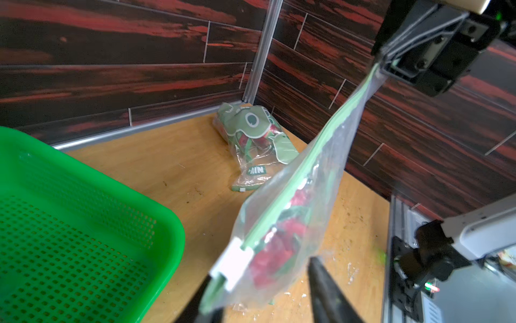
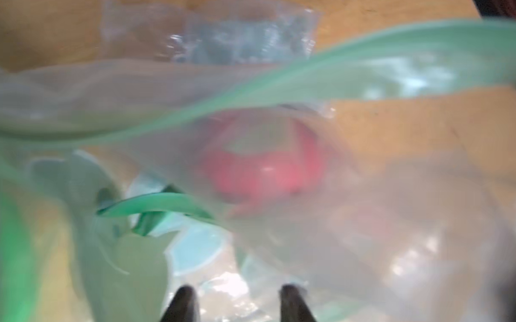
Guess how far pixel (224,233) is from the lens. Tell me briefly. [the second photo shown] Pixel (224,233) appears at a camera distance of 281 millimeters.
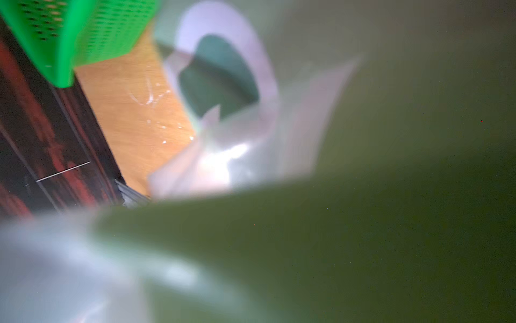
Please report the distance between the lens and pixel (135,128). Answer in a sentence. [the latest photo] Relative to the camera, pixel (135,128) sits at a depth of 372 millimeters.
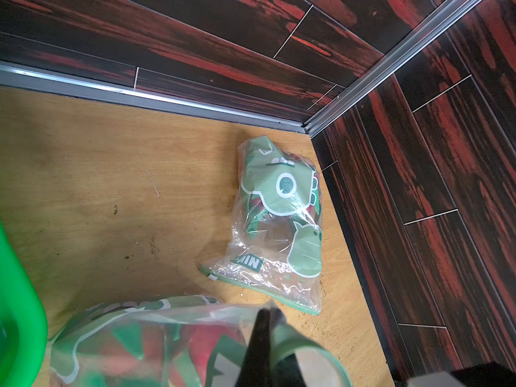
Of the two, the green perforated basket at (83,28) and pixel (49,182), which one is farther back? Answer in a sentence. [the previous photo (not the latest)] Checking the green perforated basket at (83,28) against pixel (49,182), the farther from the camera turns out to be pixel (49,182).
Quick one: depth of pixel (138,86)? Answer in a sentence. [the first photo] Relative to the camera, pixel (138,86) sits at a depth of 464 millimeters.
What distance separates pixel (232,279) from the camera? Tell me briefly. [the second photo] The distance from the camera to pixel (232,279) is 280 millimeters.
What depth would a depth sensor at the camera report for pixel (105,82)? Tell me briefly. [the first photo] The picture puts pixel (105,82) at a depth of 400 millimeters.
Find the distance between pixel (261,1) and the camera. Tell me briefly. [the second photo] The camera sees pixel (261,1) at a depth of 326 millimeters.
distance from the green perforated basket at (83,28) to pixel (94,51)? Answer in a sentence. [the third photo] Measured in 3D, the distance from the green perforated basket at (83,28) to pixel (94,51) is 71 millimeters.
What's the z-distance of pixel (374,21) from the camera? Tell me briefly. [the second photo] The range from the camera to pixel (374,21) is 381 millimeters.
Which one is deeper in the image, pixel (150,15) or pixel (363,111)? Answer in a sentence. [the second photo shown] Out of pixel (363,111) and pixel (150,15), the one further from the camera is pixel (363,111).
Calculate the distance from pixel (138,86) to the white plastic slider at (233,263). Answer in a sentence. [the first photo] In the real scene, pixel (138,86) and the white plastic slider at (233,263) are separated by 549 millimeters, point to point.
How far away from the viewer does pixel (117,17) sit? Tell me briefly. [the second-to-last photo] The distance from the camera to pixel (117,17) is 175 millimeters.
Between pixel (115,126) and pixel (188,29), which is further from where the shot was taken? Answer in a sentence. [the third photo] Of pixel (188,29) and pixel (115,126), the one with the larger depth is pixel (115,126).
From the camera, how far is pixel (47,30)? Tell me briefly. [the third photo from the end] The depth of pixel (47,30) is 245 millimeters.
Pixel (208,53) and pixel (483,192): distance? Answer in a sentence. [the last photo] The actual distance between pixel (208,53) and pixel (483,192) is close to 579 millimeters.
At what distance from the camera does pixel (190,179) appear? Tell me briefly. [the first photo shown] The depth of pixel (190,179) is 441 millimeters.
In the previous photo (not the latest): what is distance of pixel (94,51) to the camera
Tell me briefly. The range from the camera to pixel (94,51) is 201 millimeters.
